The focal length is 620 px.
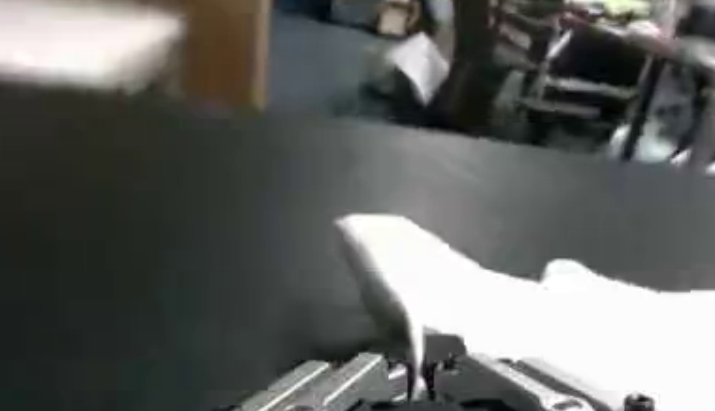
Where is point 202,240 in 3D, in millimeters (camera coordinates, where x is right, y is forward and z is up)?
(-87, 358, -20)

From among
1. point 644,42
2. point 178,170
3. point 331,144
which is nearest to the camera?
point 178,170

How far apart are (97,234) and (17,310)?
0.246 feet

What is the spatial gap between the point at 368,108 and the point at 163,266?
3.50 meters

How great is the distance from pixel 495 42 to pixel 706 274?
50.27 inches

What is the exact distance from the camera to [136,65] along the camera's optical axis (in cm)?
77.4

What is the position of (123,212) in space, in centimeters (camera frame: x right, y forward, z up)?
(-13.7, 37.3, -0.4)

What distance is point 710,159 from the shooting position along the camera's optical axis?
1739 mm

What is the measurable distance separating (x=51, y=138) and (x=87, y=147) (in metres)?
0.03

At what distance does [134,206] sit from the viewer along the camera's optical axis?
0.38m

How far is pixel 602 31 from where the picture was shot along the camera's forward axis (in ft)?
6.72

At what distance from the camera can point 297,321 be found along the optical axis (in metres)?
0.30

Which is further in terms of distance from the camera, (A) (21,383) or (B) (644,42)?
(B) (644,42)

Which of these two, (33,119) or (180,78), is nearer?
(33,119)

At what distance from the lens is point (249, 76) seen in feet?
3.41

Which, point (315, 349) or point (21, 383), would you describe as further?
point (315, 349)

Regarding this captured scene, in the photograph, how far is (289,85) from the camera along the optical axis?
13.005 feet

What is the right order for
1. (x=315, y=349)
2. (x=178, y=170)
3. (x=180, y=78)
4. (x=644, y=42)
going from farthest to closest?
(x=644, y=42)
(x=180, y=78)
(x=178, y=170)
(x=315, y=349)

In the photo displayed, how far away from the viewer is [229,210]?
0.40 m

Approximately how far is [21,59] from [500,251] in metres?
0.56

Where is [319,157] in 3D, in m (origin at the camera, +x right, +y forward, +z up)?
(-0.030, 0.505, 0.039)

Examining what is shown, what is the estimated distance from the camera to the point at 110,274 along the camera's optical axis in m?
0.32

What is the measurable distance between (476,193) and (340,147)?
0.12m
